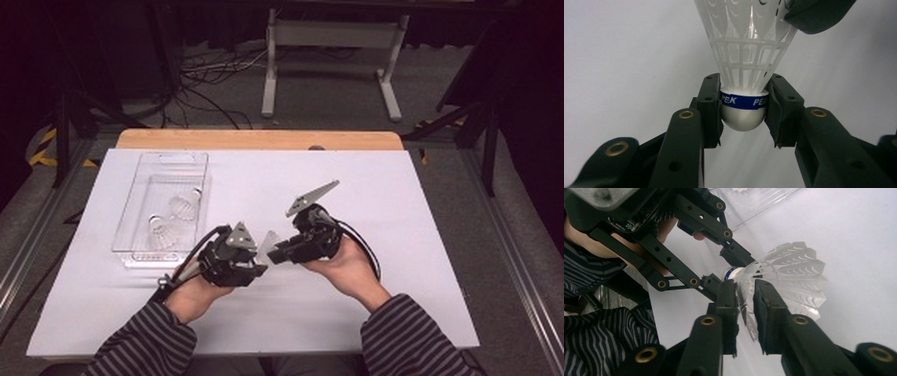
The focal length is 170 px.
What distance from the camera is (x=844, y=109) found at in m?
0.167

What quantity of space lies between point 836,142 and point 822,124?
0.010 meters

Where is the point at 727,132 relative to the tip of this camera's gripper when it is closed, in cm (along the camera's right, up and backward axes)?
(-1.3, -2.9, -4.4)

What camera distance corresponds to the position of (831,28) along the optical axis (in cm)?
20.3

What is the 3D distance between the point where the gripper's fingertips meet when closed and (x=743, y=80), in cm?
3.2

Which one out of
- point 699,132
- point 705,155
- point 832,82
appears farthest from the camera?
point 832,82

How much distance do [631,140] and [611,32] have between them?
0.184 meters

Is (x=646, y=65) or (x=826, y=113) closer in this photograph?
(x=826, y=113)

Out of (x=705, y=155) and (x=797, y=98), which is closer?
(x=797, y=98)

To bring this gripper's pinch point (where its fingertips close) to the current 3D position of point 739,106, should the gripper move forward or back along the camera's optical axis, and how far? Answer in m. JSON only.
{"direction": "back", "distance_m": 0.025}

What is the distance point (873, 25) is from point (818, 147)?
0.231 metres

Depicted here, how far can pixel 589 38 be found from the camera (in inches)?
7.39

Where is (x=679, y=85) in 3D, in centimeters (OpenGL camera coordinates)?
(-5.0, 0.8, -17.1)

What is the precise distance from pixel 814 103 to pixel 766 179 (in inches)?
3.38

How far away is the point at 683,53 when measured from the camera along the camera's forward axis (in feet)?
0.605

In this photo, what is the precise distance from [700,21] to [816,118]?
17.6 cm

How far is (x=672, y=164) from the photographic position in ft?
0.170

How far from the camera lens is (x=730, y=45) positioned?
0.076 meters

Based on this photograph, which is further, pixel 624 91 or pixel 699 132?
pixel 624 91

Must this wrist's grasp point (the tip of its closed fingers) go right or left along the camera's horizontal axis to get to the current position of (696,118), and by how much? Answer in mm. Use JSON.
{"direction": "left", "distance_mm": 25}

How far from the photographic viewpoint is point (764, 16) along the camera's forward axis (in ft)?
0.222

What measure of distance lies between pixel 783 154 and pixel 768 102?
80 mm

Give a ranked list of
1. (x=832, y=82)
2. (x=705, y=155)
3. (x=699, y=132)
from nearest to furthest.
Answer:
(x=699, y=132) < (x=705, y=155) < (x=832, y=82)

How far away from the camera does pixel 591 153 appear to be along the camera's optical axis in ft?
0.480

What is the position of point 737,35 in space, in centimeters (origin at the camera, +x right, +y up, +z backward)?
(0.3, 2.5, -7.3)

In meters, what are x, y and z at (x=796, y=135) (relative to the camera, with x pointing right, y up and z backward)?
(0.032, -0.020, -0.082)

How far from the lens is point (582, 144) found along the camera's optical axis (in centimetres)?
14.9
